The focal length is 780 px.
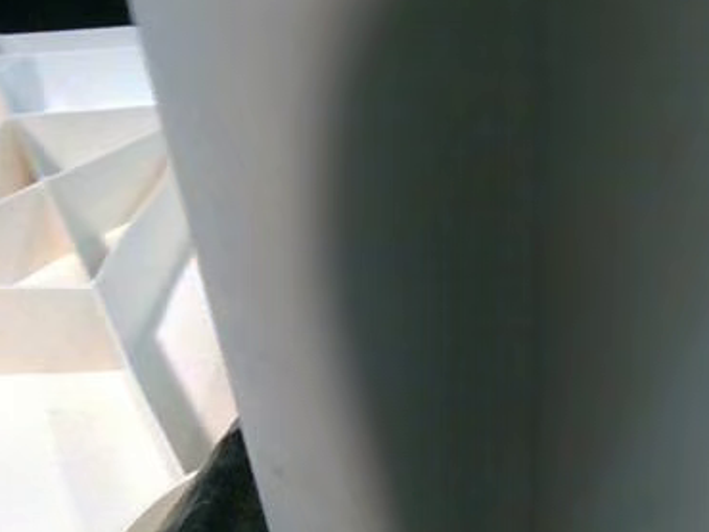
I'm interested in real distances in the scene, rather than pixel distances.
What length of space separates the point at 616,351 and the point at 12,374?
0.775 feet

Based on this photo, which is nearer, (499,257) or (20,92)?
(499,257)

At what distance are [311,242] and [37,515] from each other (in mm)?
172

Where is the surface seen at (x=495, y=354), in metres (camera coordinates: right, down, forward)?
(0.010, 0.006, 0.053)

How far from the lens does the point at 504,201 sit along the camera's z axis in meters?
0.049

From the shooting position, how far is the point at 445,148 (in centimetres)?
4.8

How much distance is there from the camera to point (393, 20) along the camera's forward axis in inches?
1.80

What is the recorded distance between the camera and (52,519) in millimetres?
193

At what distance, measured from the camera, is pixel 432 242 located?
2.00 inches

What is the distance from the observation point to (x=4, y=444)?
221mm

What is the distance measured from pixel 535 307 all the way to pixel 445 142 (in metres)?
0.013

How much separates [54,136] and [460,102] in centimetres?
38.6

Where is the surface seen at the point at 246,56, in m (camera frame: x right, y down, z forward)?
(-0.007, -0.013, 0.051)

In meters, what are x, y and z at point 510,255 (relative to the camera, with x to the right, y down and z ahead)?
(0.010, -0.001, 0.050)

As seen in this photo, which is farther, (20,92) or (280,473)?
(20,92)

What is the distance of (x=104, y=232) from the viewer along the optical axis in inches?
13.07

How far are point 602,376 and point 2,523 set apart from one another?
184 mm

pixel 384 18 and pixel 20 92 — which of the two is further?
pixel 20 92

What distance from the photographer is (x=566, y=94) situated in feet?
0.149

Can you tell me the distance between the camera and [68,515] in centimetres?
19.4
